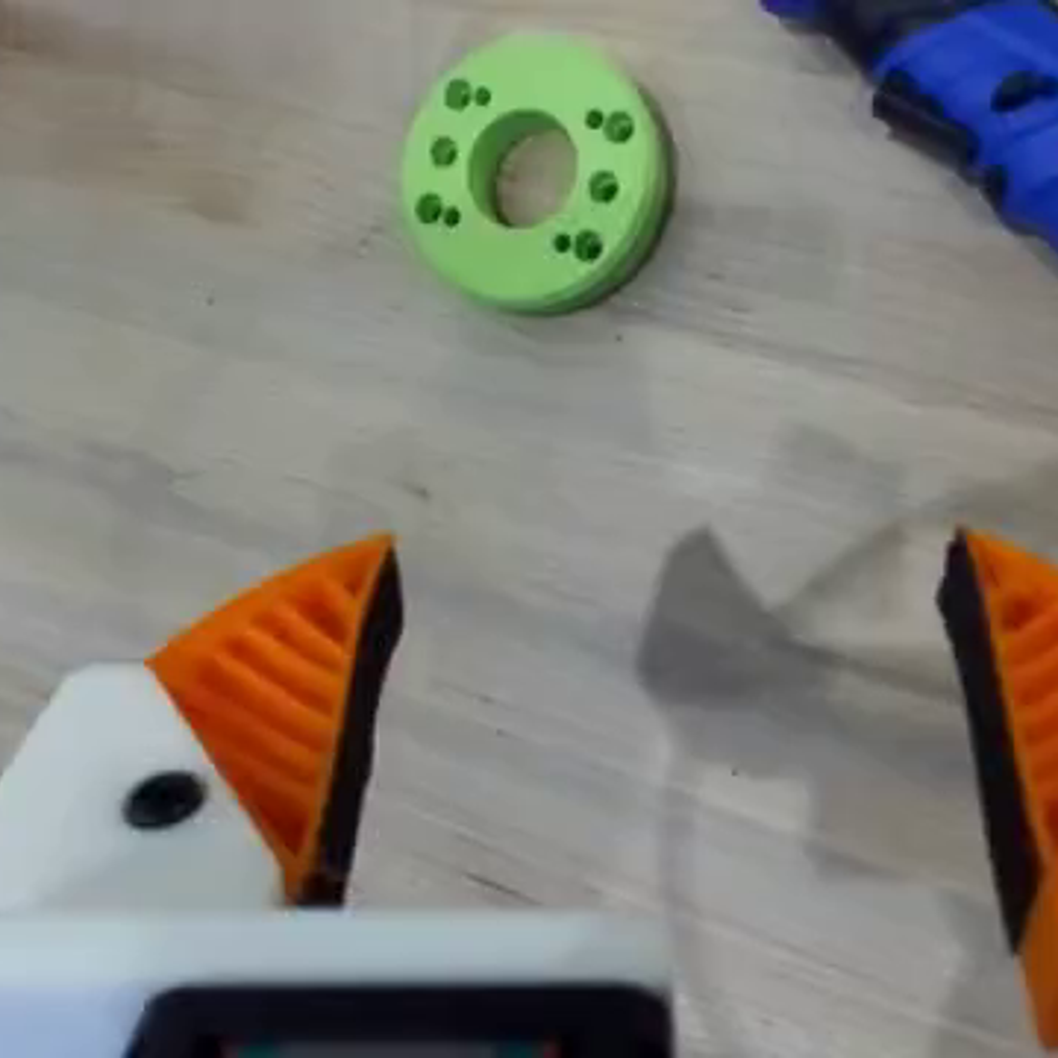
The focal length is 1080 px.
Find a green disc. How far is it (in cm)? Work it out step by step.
Location: (530, 86)
Opposite edges: (439, 80), (630, 272)
Span in the image = sqrt((630 - 439)**2 + (272 - 80)**2) = 271 px
Real span ~ 9.1 cm
Depth = focal length * real span / span in the image = 1080 * 9.1 / 271 = 36.3 cm
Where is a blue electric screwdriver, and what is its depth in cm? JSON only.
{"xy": [1021, 98], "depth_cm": 29.2}
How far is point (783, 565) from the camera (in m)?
0.349
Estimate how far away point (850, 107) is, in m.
0.342
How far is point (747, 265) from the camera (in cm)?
35.0
